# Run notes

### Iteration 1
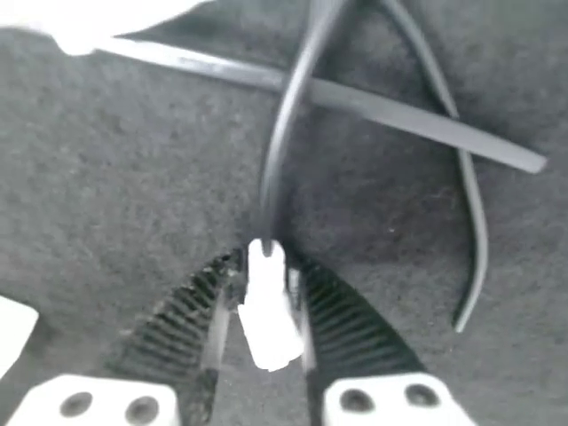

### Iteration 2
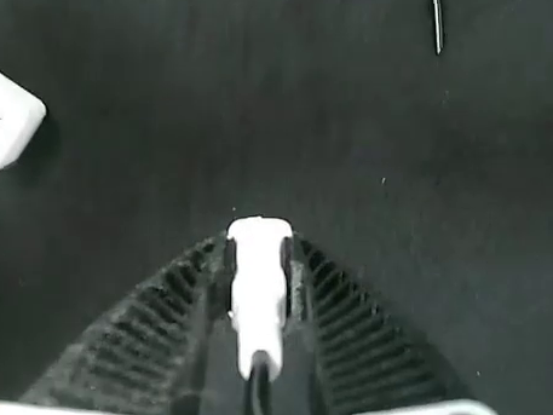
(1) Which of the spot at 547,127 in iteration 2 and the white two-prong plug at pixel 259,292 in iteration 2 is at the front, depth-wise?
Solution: white two-prong plug at pixel 259,292 in iteration 2

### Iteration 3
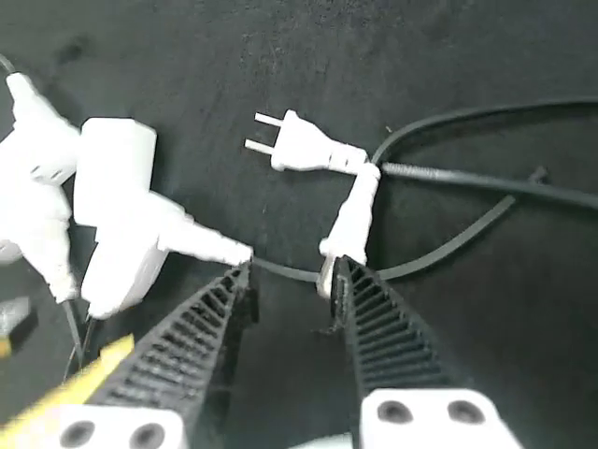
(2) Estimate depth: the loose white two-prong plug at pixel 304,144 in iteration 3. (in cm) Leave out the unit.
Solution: 18.0
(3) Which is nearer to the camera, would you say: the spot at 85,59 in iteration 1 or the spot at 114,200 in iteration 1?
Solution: spot at 85,59 in iteration 1

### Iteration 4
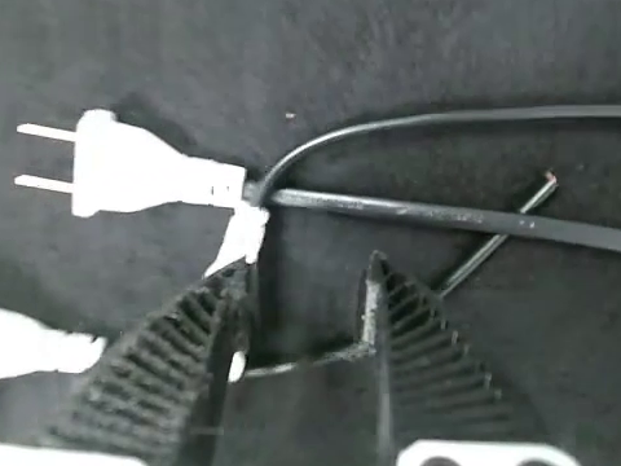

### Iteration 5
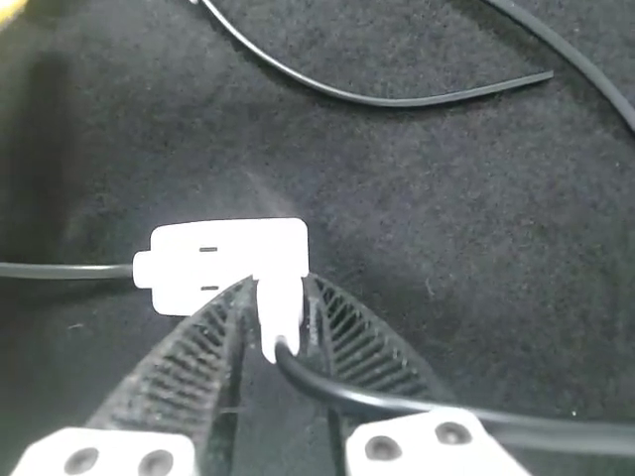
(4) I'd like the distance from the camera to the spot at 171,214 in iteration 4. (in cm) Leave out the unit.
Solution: 14.8

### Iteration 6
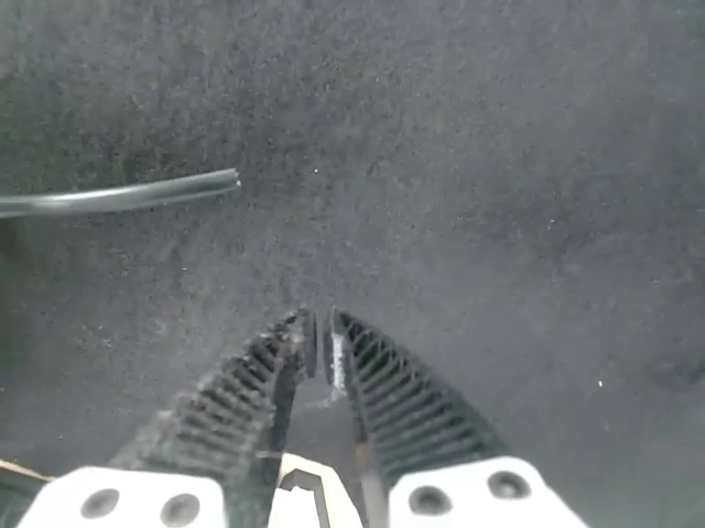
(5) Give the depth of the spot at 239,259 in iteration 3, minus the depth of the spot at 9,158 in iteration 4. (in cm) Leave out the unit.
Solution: 3.5
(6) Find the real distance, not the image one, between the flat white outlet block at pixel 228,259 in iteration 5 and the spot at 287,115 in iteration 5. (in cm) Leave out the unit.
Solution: 5.2
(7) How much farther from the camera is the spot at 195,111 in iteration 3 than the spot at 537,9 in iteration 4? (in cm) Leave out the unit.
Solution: 9.0
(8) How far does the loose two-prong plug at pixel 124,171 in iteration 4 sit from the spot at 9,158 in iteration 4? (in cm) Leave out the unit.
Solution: 3.7
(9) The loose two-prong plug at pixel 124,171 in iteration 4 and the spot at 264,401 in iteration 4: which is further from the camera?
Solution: spot at 264,401 in iteration 4
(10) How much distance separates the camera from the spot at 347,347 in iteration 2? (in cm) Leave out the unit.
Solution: 9.5
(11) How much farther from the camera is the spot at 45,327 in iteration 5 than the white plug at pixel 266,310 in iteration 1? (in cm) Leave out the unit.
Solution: 3.8
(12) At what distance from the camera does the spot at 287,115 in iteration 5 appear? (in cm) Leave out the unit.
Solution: 14.9
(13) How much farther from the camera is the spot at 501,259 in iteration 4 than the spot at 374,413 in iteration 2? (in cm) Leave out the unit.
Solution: 5.7
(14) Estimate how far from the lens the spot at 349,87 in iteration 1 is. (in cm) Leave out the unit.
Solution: 8.4
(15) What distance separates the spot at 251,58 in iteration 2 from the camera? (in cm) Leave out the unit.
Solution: 20.0
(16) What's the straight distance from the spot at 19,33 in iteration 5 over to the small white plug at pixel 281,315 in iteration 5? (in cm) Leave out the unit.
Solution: 13.1
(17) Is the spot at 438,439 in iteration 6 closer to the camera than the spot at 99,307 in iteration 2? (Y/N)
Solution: Y
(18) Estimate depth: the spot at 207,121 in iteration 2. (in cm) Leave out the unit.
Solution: 20.9
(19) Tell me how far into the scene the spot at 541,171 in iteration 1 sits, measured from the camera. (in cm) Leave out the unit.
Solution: 9.6
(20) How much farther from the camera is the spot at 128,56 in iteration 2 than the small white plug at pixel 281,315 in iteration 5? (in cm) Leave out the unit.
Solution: 8.4
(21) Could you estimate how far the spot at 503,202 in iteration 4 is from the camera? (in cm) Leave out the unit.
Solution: 13.4
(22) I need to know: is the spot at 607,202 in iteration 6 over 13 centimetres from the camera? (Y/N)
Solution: Y
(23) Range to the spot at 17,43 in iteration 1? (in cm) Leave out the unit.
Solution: 8.5
